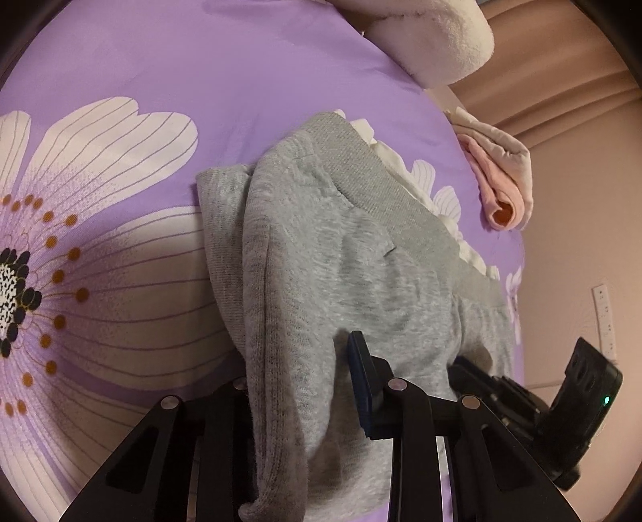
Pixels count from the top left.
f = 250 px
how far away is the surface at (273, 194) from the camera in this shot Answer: Roughly 0.10 m.
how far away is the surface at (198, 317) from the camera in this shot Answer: Roughly 0.09 m.
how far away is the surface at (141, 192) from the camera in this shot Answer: Roughly 0.09 m.
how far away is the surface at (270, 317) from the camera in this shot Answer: Roughly 0.08 m.
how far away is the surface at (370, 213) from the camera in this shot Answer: Roughly 0.15 m.
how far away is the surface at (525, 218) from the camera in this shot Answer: Roughly 0.45 m.
